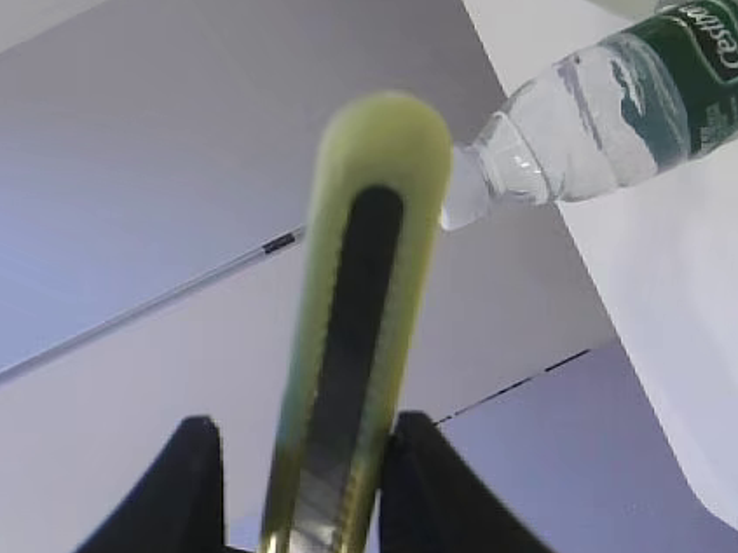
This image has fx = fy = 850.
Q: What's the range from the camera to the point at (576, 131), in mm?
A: 338mm
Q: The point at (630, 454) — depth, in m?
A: 1.521m
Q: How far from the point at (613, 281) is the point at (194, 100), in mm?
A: 835mm
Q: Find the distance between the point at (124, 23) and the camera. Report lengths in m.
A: 1.353m
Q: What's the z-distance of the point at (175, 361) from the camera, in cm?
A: 139.9cm
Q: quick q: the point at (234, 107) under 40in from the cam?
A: no
